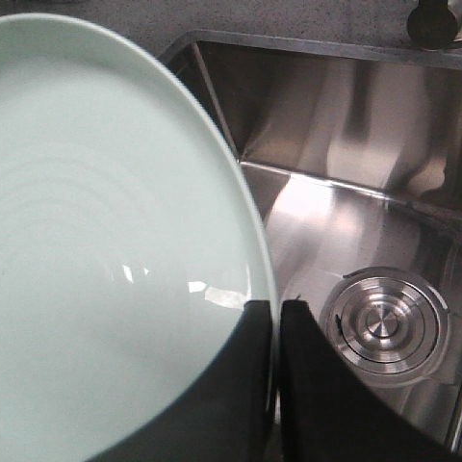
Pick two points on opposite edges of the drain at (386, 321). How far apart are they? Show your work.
Physical size ≈ 13.3 cm
Edges: (344, 279), (433, 367)
Size in pixels = √((433 − 344)² + (367 − 279)²) = 125 px
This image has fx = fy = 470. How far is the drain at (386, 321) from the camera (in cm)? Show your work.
Depth = focal length × physical size ÷ size in pixels = 470 × 13.3 ÷ 125 = 50.0 cm
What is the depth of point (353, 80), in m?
0.52
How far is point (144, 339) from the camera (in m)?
0.16
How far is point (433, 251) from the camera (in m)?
0.55
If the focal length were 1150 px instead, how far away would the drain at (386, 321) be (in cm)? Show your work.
Depth = focal length × physical size ÷ size in pixels = 1150 × 13.3 ÷ 125 = 122.4 cm
